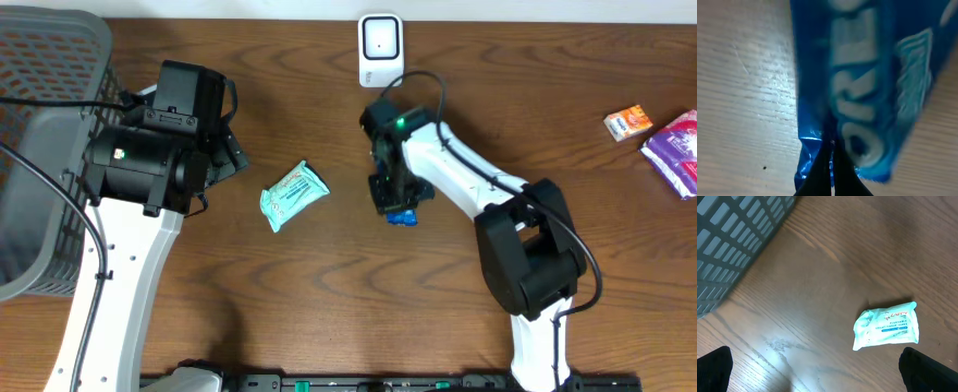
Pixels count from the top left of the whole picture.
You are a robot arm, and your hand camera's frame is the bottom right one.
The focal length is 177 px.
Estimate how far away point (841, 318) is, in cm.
36.6
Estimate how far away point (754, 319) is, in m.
0.375
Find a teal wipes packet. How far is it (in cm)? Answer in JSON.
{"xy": [887, 325], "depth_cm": 33.7}
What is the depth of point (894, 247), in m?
0.368
